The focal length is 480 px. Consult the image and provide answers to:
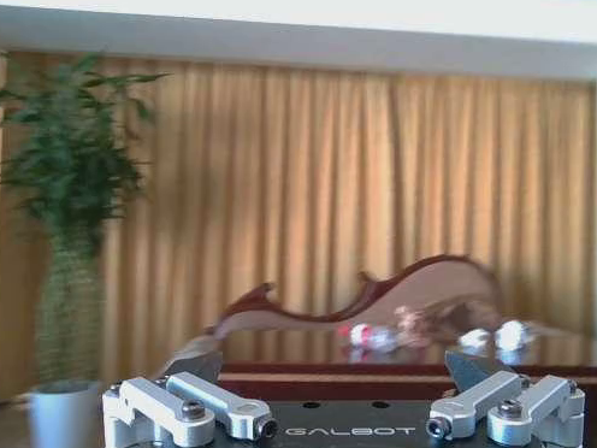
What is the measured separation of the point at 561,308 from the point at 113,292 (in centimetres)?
313.1

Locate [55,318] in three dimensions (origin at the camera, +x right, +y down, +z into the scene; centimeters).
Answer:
(-124.4, 48.7, 242.8)

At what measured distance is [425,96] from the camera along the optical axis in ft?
11.120

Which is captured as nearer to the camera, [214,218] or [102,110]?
[102,110]

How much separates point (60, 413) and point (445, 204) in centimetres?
267.9

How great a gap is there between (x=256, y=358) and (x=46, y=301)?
5.656ft

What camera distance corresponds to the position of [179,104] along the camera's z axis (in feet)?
10.715

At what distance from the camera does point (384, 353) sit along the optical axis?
3.873 feet

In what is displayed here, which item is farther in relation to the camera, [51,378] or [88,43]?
[88,43]

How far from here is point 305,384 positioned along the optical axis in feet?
3.532

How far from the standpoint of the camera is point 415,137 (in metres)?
3.365

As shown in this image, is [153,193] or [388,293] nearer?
[388,293]

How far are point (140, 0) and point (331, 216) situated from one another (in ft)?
5.566

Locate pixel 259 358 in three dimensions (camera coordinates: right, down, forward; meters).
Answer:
(-0.094, 0.324, 1.126)

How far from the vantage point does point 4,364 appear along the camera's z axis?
10.097 ft

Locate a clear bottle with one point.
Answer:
(372, 339)

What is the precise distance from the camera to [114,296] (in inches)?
124.20

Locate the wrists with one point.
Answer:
(548, 411)

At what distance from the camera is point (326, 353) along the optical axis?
117.6 cm
